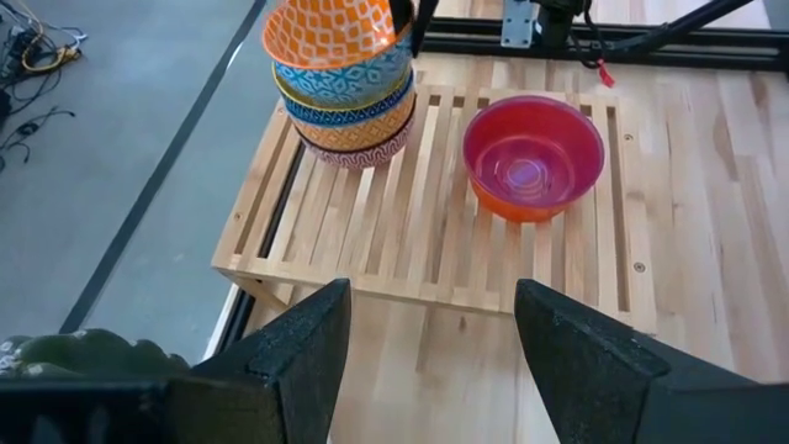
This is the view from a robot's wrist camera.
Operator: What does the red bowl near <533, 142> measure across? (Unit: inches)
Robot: 4.6 inches
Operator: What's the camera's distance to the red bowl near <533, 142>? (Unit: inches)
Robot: 15.2 inches
